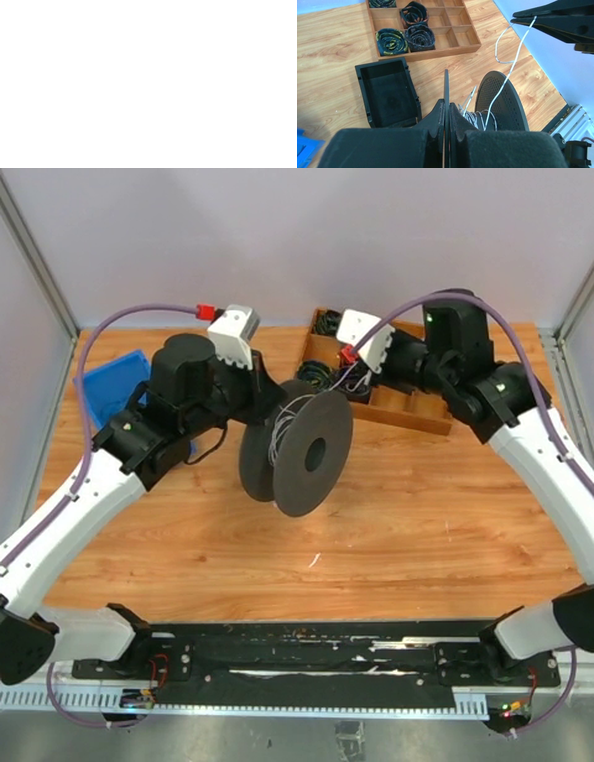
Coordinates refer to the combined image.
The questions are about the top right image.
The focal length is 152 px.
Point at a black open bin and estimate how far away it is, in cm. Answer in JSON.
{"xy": [386, 92], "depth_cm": 43.4}
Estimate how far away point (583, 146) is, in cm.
40.9
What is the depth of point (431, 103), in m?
0.466
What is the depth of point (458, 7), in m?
0.574
